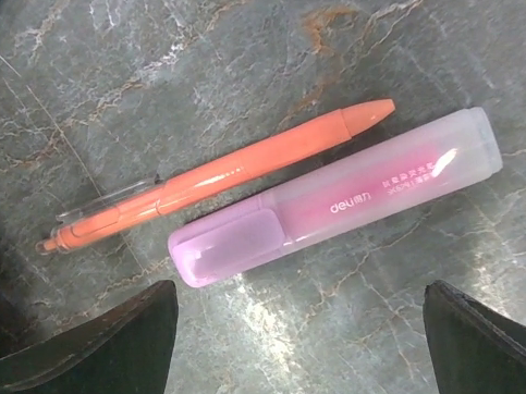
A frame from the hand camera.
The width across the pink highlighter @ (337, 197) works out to 2 cm.
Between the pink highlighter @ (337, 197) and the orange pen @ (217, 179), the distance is 5 cm.
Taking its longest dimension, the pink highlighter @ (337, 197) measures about 12 cm.
